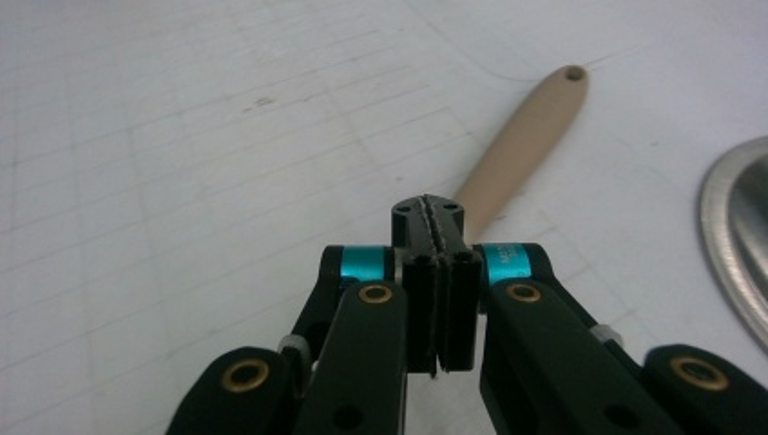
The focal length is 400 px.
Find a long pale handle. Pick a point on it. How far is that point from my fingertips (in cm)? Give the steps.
Where the fingertips would meet: at (414, 239), depth: about 11.2 cm
Long pale handle: at (537, 125), depth: about 17.8 cm
Forward = object depth - fingertip depth = 17.8 - 11.2 = 6.6 cm
Right of the fingertips: about 6.1 cm
Down from the fingertips: about -4.8 cm
Total distance = sqrt(forward^2 + right^2 + down^2) = sqrt(6.6^2 + 6.1^2 + (-4.8)^2) = 10.2 cm
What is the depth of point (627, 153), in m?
0.175
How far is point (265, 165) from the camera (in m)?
0.172
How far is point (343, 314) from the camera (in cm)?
6.2
